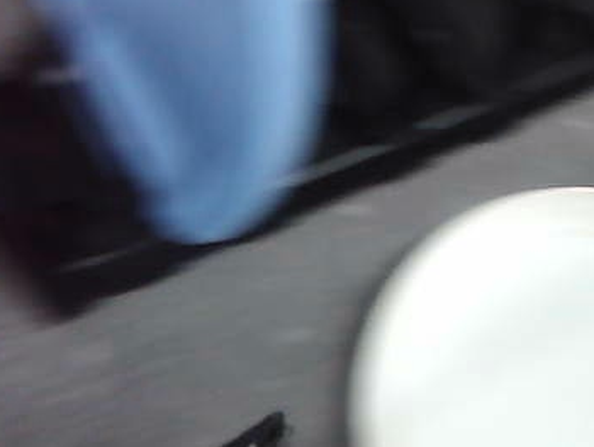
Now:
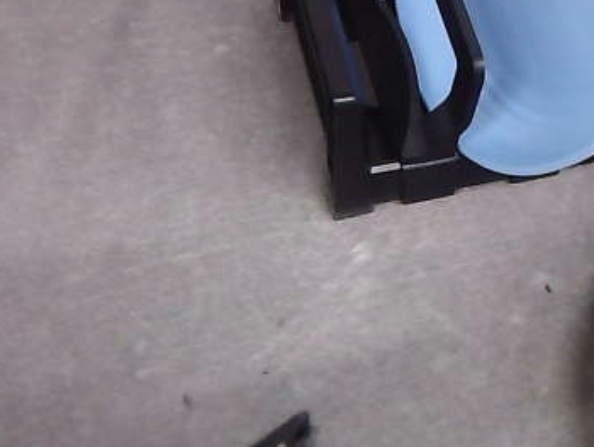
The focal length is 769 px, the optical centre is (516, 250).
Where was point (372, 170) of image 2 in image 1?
[77, 268]
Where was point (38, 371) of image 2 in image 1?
out of view
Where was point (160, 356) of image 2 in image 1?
out of view
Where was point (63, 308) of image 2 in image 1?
out of view
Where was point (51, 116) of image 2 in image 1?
out of view
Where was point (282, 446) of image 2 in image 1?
on the gripper
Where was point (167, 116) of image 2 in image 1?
out of view
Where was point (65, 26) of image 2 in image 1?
out of view
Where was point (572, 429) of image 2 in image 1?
out of view
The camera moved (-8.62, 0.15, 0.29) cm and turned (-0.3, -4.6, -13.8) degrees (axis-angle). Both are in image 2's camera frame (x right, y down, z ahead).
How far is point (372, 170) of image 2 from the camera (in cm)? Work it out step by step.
Match in image 1: (77, 268)
Lens distortion: small
Without the rotation = (77, 268) rotated by (0.3, 4.6, 13.8) degrees = (163, 170)
Parallax in x = 163 - 372 = -209 px
Pixels from centre = 163 - 516 = -353 px
Depth = (focal length * move right - pixels from centre * move ahead) / parallax = (769 * (-8.62) - (-353) * 0.29) / (-209) = (-6628.78 - (-102.37)) / (-209) = -6526.41 / (-209) = 31.2 cm
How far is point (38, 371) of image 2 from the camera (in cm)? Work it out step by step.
Match in image 1: out of view, so can't triangulate
Depth ≈ 27.7 cm
